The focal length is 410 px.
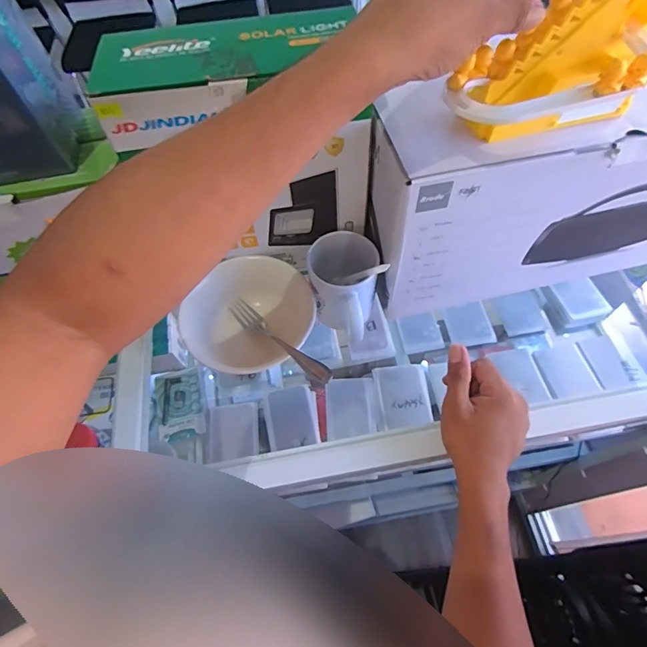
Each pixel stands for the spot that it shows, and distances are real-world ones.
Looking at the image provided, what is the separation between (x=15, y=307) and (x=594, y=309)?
86.8cm

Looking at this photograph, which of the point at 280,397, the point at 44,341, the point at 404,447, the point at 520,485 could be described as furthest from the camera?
the point at 520,485

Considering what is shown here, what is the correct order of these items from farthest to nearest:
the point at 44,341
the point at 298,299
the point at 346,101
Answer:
the point at 298,299, the point at 346,101, the point at 44,341

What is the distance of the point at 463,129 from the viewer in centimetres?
36.1

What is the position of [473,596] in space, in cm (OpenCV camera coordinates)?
(13.8, 25.1, 37.6)

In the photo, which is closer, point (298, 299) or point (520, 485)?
point (298, 299)

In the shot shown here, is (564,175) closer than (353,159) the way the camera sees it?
Yes

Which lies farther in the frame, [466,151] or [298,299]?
[298,299]

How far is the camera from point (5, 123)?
0.345 metres

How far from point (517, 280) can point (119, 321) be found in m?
0.448

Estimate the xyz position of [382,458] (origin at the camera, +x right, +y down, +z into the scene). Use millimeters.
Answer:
(64, 146, 443)

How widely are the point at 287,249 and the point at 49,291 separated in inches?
12.54

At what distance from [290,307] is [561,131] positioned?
1.112 feet

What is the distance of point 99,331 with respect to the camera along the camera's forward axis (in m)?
0.247

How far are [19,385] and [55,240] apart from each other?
0.269 feet

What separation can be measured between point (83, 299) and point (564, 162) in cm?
38.3

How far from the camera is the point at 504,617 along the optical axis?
0.371m

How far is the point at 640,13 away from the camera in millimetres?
304

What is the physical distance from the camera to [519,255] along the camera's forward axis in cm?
45.9

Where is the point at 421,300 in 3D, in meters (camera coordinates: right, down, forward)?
(0.119, -0.028, 0.501)

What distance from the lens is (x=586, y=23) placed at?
11.81 inches

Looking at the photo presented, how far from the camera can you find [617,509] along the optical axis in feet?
4.742

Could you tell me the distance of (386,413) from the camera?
27.69 inches
